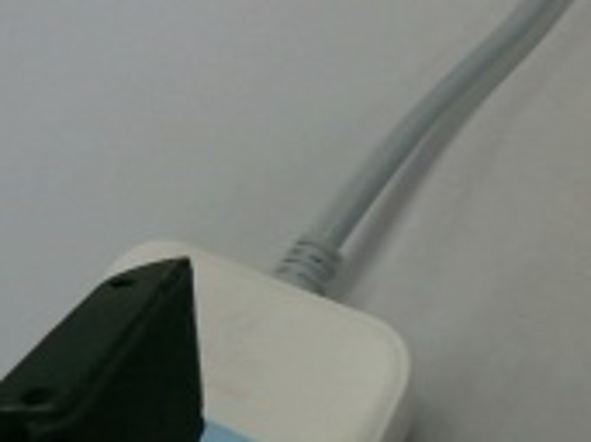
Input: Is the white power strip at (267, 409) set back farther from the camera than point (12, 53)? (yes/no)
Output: no
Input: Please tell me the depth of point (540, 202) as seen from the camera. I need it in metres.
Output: 0.200 m
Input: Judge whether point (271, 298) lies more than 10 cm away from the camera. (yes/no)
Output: yes
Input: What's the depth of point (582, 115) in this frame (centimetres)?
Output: 21.5 cm
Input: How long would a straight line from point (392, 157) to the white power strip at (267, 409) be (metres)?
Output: 0.088 m
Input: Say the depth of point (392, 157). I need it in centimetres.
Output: 20.8 cm
